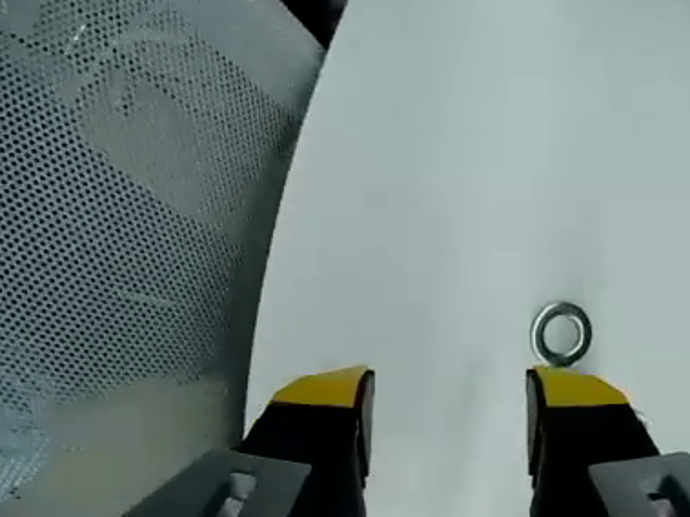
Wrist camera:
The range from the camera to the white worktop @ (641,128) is 0.191 m.
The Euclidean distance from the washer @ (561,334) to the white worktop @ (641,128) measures 0.152 m.
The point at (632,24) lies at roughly 0.204 m from the camera.
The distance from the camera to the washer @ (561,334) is 0.185 m.
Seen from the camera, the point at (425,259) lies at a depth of 0.207 m.
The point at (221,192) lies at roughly 0.229 m from the camera.
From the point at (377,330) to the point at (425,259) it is 0.046 m.
